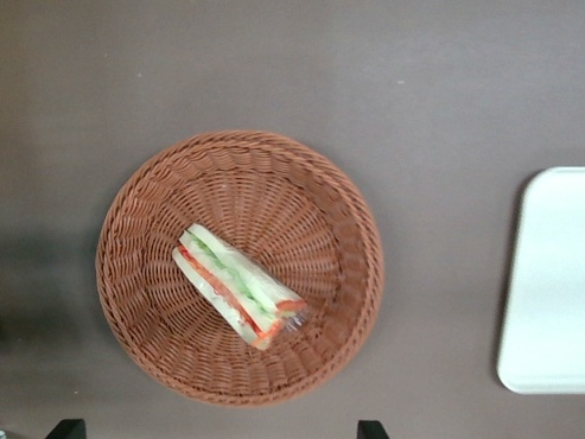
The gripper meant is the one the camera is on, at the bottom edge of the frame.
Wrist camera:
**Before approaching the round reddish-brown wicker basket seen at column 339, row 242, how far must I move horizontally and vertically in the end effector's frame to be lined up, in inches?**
You'd move 4.0 in right and 1.4 in up.

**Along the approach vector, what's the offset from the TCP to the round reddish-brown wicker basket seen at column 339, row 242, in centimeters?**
34.3 cm from the fingertips.

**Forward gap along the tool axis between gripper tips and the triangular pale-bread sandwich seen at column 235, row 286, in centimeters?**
Roughly 26.9 cm.

